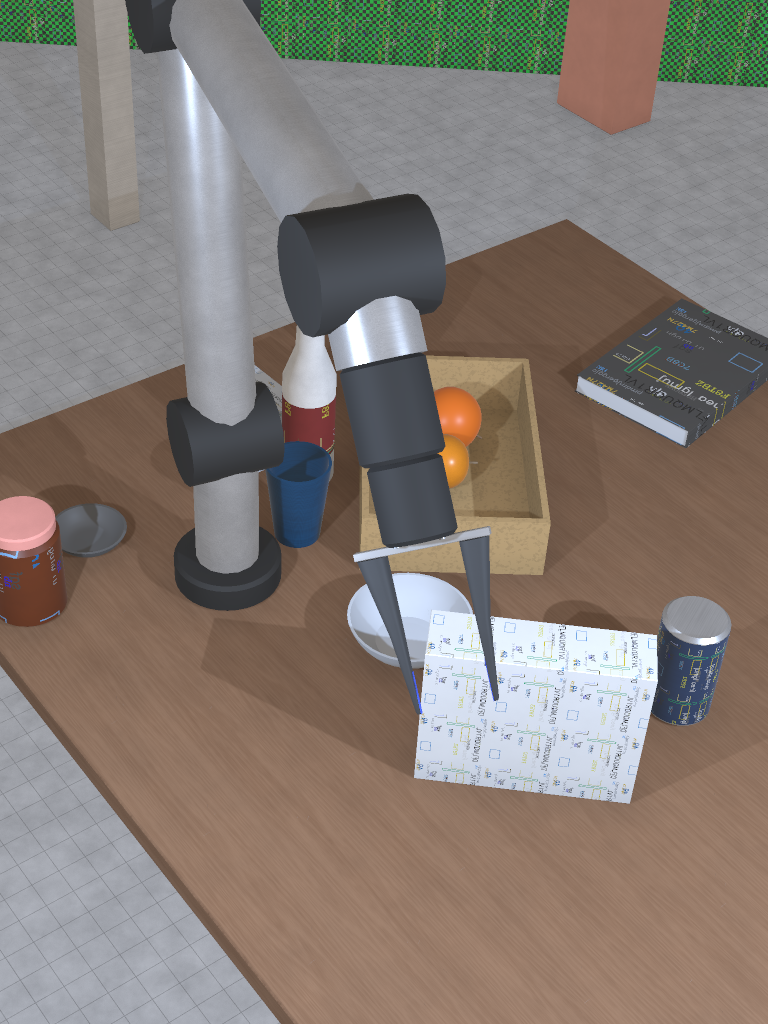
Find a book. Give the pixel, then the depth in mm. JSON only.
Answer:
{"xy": [679, 372], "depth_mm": 2007}

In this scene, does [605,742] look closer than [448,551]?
Yes

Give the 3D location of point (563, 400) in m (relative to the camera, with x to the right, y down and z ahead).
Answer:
(0.223, -0.138, 1.995)

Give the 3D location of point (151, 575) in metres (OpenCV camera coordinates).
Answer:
(-0.249, 0.068, 1.721)

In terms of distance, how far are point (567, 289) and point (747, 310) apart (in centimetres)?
184.1

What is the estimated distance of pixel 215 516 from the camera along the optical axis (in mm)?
1629

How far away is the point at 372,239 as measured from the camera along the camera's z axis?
43.48 inches

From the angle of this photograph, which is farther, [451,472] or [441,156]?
[441,156]

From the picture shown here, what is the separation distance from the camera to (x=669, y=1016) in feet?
4.41

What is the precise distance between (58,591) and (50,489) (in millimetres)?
212

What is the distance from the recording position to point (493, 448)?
1.91 metres

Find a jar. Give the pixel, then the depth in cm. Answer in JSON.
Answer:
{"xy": [30, 563], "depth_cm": 159.2}

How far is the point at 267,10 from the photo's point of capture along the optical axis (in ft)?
15.56

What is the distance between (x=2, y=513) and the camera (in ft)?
5.26

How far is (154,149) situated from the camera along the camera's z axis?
437.6 cm

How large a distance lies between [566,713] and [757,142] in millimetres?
3478

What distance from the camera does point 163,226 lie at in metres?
4.08

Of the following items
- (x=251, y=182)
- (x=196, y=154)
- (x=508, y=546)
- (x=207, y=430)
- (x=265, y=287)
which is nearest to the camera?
(x=196, y=154)

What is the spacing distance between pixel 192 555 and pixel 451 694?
15.06 inches
